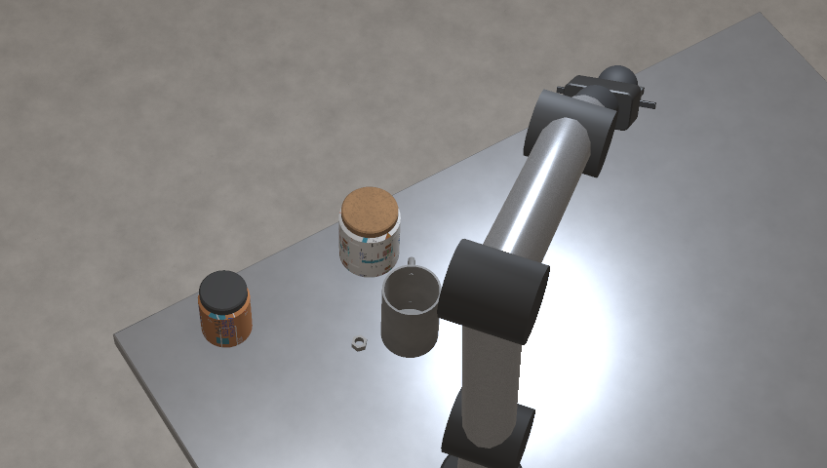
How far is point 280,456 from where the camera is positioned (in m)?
2.441

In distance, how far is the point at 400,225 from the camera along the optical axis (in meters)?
2.561

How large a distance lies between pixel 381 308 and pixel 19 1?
5.078ft

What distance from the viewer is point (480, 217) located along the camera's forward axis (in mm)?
2667

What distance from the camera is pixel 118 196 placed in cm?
345.4

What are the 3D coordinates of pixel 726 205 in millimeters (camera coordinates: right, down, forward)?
(458, -42, 2692)

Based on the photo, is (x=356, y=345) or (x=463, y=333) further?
(x=356, y=345)

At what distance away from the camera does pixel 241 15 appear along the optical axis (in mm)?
3713

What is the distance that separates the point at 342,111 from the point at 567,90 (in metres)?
1.229

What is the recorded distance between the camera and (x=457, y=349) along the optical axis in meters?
2.541

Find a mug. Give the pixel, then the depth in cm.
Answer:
(410, 297), 254.8 cm

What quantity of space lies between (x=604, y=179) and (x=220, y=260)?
0.930 metres

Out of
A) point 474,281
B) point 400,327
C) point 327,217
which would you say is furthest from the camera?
point 327,217

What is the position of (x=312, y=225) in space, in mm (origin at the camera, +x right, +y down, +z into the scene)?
(-188, -15, 3429)

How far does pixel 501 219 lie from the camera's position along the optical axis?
1987 mm

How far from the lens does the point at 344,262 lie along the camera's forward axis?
2.596 meters

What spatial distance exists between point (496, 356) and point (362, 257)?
61.0cm

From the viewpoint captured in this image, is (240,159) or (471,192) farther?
(240,159)
